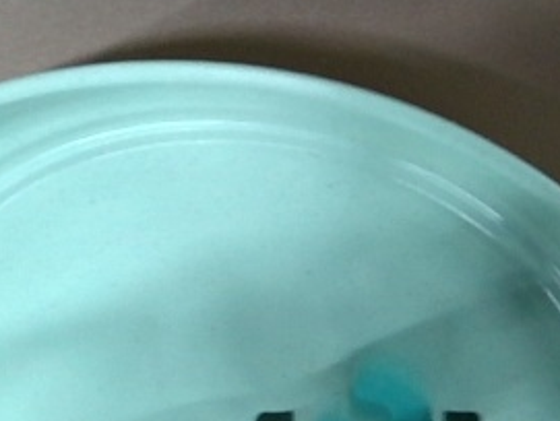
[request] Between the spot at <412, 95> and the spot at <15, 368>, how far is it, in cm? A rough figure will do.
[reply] 10cm or so.
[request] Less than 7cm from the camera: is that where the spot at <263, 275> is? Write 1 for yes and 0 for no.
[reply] 0
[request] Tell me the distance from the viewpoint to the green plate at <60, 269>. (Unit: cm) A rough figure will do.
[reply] Its depth is about 16cm.
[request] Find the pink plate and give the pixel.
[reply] I can't find the pink plate in this picture.
